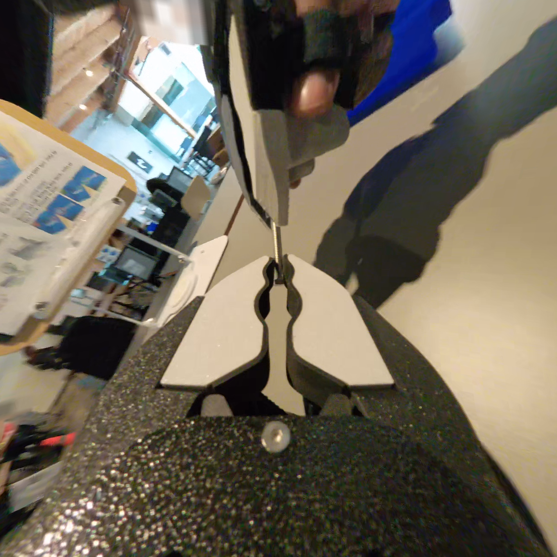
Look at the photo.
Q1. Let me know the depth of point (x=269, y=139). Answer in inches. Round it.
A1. 4 inches.

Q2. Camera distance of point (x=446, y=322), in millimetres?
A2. 133 millimetres.

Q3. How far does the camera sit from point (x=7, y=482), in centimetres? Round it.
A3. 274 centimetres.

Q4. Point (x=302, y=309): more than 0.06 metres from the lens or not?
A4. Yes.

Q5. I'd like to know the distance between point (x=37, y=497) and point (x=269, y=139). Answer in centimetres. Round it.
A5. 457 centimetres.

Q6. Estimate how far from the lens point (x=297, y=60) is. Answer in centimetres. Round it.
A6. 10 centimetres.

